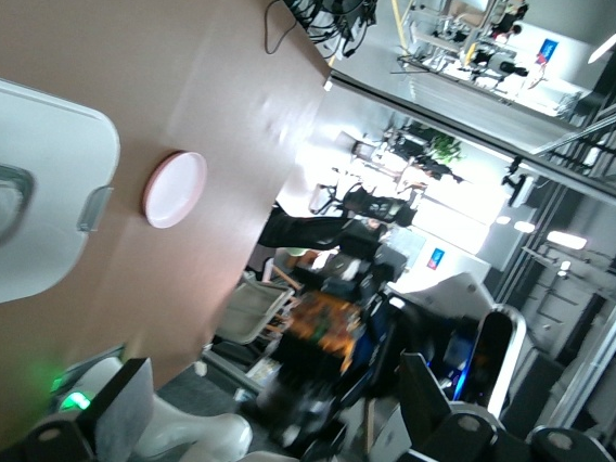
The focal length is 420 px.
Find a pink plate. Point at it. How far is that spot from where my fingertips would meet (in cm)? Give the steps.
Where the fingertips would meet: pixel (278, 365), depth ≈ 16.4 cm
Pink plate: pixel (174, 189), depth ≈ 94.0 cm
Forward = object depth - fingertip depth = 94.0 - 16.4 = 77.6 cm
Right of the fingertips ≈ -28.3 cm
Down from the fingertips ≈ -10.1 cm
Straight-line distance = sqrt(forward^2 + right^2 + down^2) = sqrt(77.6^2 + (-28.3)^2 + (-10.1)^2) = 83.2 cm
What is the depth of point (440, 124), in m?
1.378
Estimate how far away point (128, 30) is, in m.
0.647
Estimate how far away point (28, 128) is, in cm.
40.0
